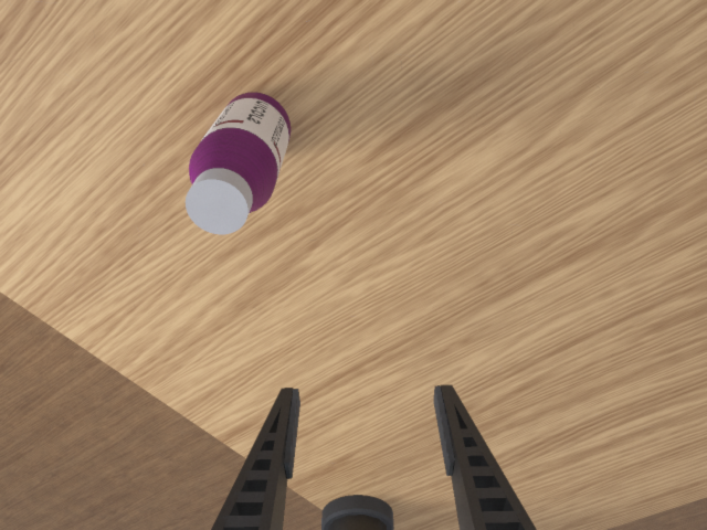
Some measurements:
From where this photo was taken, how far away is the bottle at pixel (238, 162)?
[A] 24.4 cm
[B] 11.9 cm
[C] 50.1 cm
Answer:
A
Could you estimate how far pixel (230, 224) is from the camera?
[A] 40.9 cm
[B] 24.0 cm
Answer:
B
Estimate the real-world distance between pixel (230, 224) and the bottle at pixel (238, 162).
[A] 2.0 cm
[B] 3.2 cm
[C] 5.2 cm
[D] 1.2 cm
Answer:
B
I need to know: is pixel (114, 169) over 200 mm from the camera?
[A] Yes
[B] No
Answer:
A
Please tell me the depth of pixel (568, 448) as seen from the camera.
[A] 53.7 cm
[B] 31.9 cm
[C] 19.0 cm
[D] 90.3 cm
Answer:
A
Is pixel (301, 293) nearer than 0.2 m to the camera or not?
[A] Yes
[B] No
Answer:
B
